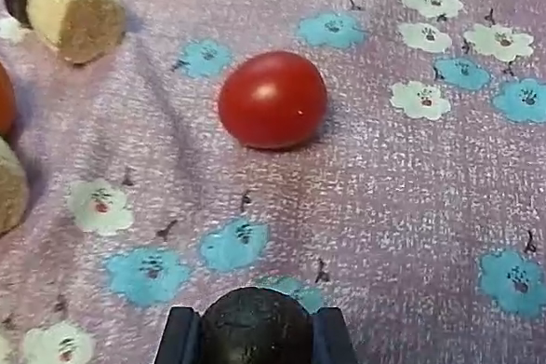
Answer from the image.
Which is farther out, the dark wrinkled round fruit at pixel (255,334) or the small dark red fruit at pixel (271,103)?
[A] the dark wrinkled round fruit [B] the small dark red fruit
B
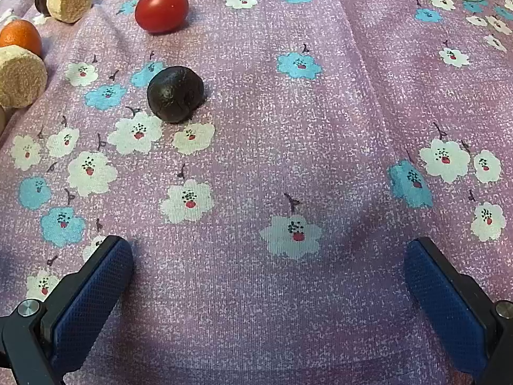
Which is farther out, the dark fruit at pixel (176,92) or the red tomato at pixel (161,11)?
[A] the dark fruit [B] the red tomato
B
